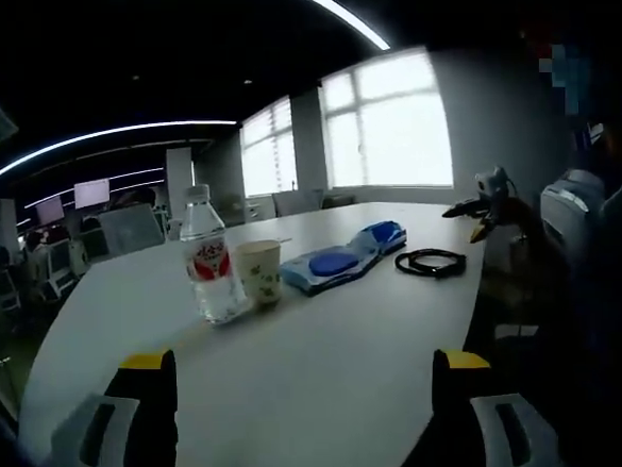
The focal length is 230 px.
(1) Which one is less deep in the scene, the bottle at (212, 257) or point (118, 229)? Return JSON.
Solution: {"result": "bottle at (212, 257)"}
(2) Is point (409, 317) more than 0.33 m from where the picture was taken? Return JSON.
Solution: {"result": false}
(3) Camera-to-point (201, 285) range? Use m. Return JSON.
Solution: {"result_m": 0.24}
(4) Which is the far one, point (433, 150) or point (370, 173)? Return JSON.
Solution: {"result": "point (370, 173)"}
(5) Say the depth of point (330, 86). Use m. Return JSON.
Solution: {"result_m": 2.82}
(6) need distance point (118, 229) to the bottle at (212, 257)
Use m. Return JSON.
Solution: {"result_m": 1.41}
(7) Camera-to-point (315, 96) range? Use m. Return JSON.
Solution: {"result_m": 2.97}
